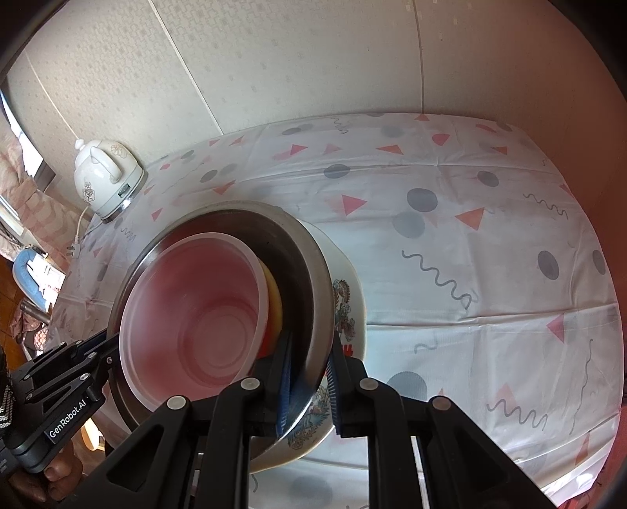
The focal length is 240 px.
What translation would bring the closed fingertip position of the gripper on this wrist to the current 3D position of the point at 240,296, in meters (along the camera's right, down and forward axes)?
(-0.050, -0.020, 0.040)

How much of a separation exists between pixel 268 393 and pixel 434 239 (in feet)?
0.59

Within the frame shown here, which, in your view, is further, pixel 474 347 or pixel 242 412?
pixel 474 347

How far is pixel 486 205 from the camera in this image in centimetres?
18.8

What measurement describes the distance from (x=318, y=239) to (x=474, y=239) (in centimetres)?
14.1

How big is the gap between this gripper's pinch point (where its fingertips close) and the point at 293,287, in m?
0.03

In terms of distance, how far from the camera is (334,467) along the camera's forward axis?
0.12 metres

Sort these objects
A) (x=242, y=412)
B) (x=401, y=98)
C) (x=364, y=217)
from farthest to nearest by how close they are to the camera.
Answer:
(x=401, y=98)
(x=364, y=217)
(x=242, y=412)

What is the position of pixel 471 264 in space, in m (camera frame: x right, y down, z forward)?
(0.136, -0.008, 0.168)

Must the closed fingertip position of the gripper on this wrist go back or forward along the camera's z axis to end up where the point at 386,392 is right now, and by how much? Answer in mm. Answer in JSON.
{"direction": "back", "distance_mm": 58}

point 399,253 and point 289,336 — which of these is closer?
point 289,336

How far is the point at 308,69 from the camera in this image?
11.53 inches

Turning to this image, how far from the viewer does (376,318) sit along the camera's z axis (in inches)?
6.68

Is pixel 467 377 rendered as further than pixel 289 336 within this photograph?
Yes

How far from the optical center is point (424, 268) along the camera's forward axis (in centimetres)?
17.7

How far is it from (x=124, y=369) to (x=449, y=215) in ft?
0.94

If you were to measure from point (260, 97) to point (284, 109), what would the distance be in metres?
0.05

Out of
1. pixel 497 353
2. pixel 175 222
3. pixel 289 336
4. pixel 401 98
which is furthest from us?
pixel 401 98

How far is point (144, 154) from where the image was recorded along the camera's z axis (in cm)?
43.2

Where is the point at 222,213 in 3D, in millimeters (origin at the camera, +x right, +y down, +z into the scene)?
(-62, -44, 164)

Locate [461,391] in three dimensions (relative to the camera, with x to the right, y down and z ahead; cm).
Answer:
(10.5, 8.1, 12.7)

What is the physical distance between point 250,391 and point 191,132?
52.0 cm

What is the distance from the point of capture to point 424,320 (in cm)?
15.9

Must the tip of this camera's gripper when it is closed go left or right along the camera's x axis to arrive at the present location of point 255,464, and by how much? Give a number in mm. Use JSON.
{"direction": "left", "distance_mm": 31}

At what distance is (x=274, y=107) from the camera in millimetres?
361

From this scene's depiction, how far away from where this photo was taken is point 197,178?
0.34 metres

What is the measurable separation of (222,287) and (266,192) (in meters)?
0.14
